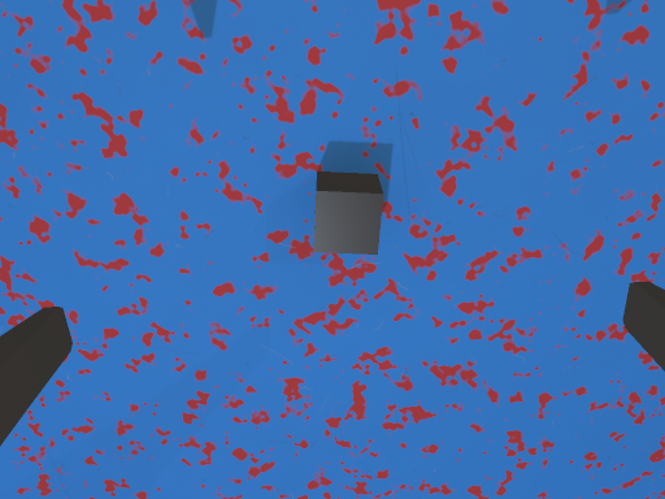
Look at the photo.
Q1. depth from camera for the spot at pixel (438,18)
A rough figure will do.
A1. ~16 centimeters

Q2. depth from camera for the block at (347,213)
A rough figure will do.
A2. ~17 centimeters

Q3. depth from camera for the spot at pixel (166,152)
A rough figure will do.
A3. ~18 centimeters

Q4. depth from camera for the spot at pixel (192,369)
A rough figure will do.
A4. ~22 centimeters

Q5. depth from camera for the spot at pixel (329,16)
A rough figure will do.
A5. ~16 centimeters

